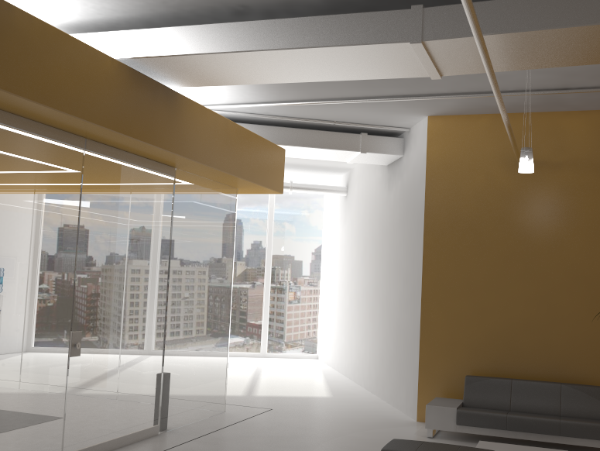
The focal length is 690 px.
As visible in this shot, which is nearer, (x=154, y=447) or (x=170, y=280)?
(x=154, y=447)

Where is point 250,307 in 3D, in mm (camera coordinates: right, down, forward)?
(-1264, 2094, 17643)

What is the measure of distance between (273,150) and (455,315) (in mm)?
3612

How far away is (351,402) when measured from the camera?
37.0ft

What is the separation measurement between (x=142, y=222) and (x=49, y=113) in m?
2.18

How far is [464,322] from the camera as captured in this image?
31.9 ft

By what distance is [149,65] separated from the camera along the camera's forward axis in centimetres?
709

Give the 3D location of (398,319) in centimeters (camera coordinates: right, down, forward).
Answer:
(160, 153, 1105)

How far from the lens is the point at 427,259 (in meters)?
10.0

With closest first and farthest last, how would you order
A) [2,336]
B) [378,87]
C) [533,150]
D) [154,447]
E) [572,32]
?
[572,32]
[2,336]
[154,447]
[378,87]
[533,150]

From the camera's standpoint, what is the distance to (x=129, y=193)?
784 cm

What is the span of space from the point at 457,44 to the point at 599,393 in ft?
17.3

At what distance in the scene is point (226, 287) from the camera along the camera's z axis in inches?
395

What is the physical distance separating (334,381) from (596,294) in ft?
19.9

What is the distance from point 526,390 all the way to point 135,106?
6076mm

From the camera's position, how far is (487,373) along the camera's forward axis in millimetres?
9546

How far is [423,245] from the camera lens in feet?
33.0

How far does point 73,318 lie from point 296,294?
11094mm

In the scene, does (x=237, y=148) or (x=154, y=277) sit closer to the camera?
(x=154, y=277)

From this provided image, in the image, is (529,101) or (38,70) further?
(529,101)

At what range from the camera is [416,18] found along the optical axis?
230 inches

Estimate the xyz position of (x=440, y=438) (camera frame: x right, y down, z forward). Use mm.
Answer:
(1826, 2756, 8781)

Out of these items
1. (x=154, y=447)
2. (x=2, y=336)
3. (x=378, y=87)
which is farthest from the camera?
(x=378, y=87)
